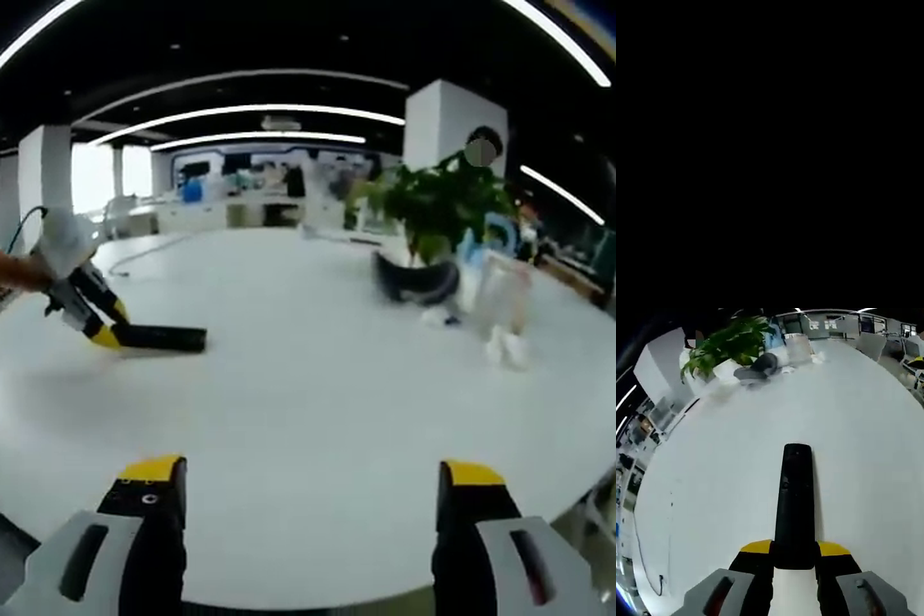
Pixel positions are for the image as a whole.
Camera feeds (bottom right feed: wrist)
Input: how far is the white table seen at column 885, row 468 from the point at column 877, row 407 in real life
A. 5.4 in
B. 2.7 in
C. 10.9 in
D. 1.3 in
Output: A
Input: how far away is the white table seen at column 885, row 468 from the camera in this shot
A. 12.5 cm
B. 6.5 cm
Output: A
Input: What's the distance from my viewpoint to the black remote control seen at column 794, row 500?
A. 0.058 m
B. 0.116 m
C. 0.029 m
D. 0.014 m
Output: B
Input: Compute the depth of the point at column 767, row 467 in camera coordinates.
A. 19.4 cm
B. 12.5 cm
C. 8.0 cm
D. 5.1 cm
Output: A
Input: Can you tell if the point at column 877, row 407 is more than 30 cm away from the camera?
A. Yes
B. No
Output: B
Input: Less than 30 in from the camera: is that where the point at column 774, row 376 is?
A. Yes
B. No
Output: A
